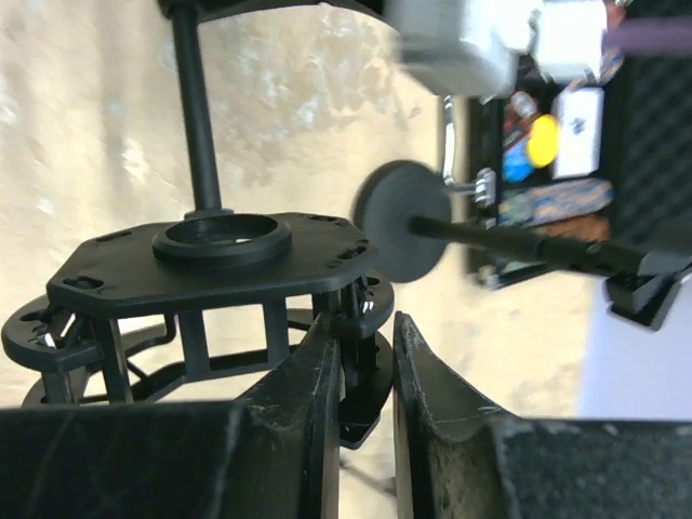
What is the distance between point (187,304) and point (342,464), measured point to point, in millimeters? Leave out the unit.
374
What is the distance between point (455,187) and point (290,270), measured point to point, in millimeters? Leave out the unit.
343
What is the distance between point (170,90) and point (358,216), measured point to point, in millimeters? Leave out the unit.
166
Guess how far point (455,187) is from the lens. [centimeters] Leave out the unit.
43.2
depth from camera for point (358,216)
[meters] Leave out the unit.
0.391
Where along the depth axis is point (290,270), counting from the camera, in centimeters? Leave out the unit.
11.7
